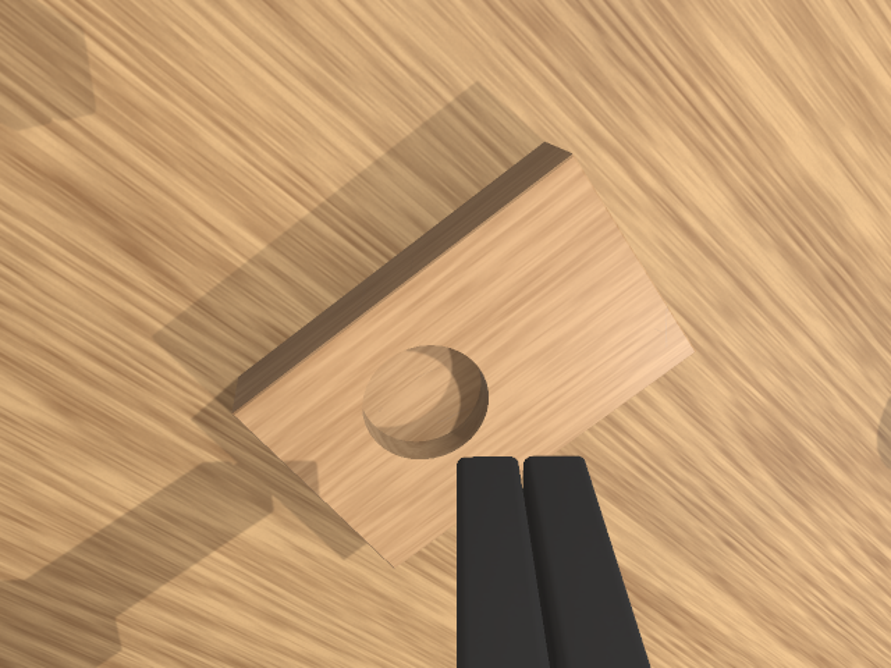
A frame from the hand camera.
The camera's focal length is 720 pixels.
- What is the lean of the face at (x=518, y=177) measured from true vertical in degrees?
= 0
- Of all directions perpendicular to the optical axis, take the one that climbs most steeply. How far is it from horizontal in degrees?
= 25
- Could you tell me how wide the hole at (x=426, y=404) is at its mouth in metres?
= 0.035
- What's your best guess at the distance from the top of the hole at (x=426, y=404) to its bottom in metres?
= 0.010
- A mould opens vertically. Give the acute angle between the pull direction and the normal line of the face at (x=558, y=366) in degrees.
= 0
